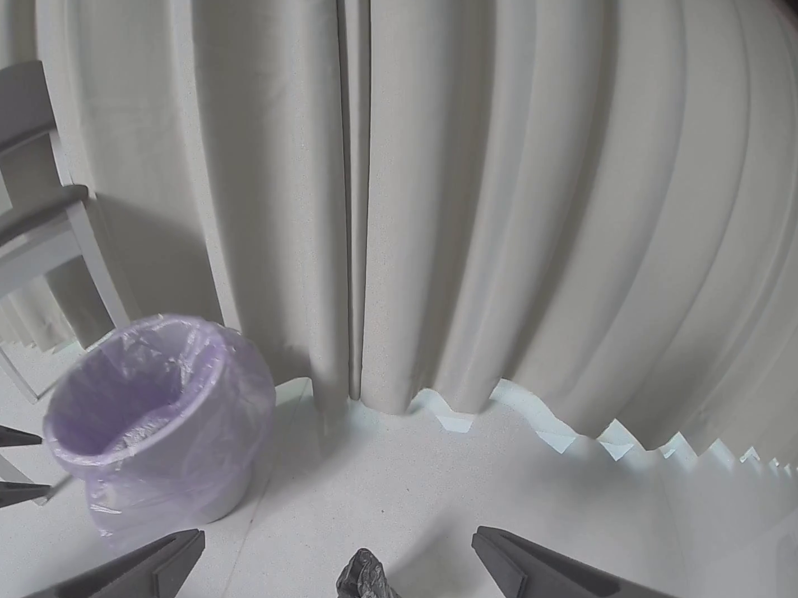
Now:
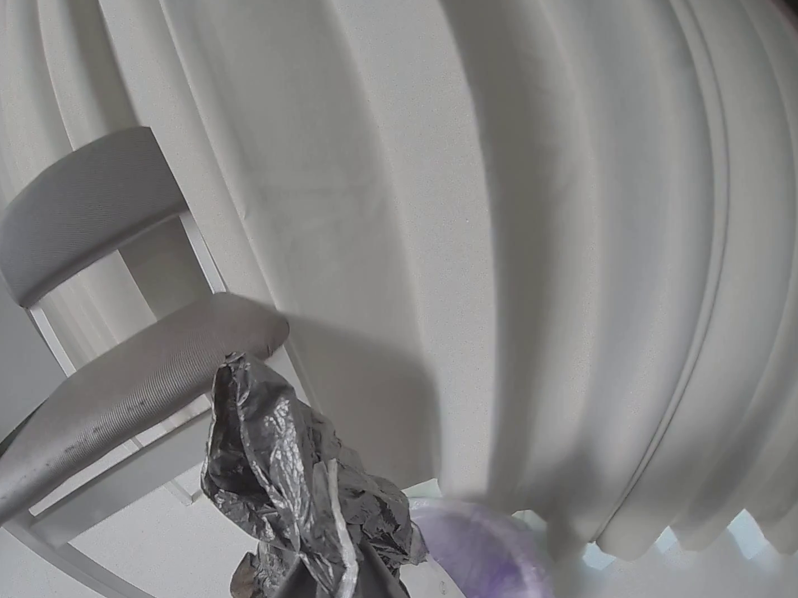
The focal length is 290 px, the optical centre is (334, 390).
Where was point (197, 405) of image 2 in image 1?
[21, 236]
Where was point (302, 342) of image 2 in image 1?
[109, 217]
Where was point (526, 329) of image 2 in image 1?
[242, 190]
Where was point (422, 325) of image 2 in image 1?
[198, 207]
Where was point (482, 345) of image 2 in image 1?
[208, 200]
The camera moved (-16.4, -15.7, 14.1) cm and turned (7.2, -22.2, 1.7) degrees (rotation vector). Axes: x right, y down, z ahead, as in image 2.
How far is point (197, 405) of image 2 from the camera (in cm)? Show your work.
Match in image 1: (21, 236)
Lens distortion: too large to triangulate
Estimated depth ≈ 23.0 cm
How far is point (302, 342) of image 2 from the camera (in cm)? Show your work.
Match in image 1: (109, 217)
Lens distortion: too large to triangulate
Estimated depth ≈ 34.8 cm
